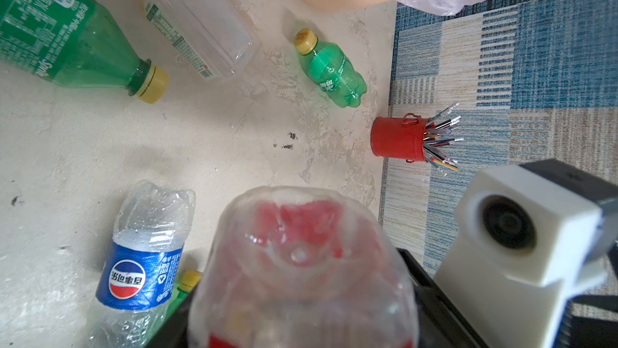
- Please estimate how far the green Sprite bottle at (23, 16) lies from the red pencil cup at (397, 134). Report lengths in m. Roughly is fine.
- I'd say 0.56 m.
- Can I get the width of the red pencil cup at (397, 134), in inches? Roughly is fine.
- About 4 in across.
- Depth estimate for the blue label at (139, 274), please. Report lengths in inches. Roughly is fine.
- I'd say 8 in.
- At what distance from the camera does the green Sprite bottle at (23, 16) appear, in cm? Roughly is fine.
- I'd say 14 cm.
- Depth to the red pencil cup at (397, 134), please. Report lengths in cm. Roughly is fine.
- Looks like 55 cm.
